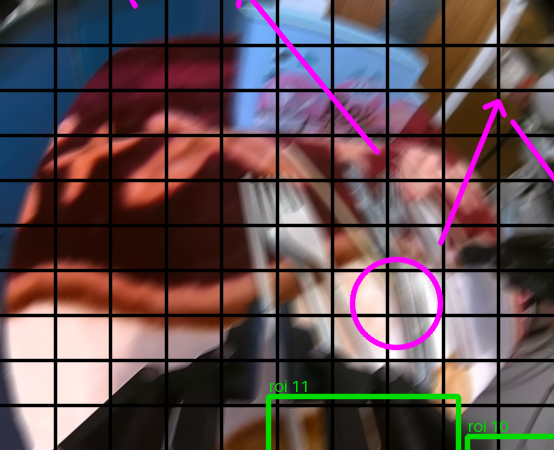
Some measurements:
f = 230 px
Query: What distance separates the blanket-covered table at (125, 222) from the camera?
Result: Roughly 5.0 inches
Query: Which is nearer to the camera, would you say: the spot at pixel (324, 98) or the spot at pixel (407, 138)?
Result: The spot at pixel (324, 98)
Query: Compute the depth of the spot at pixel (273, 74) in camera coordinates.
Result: Roughly 5.9 inches
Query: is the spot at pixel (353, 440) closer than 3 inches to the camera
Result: Yes
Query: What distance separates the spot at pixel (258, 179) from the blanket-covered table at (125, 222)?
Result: Roughly 3.7 inches
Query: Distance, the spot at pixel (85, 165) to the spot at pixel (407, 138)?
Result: Roughly 15.4 inches
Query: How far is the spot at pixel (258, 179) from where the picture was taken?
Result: Roughly 6.4 inches
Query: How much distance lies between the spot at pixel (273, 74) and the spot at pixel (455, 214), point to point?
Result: Roughly 9.3 inches
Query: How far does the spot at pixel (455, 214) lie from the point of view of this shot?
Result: Roughly 8.3 inches
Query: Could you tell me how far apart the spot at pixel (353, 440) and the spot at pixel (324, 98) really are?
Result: Roughly 8.2 inches
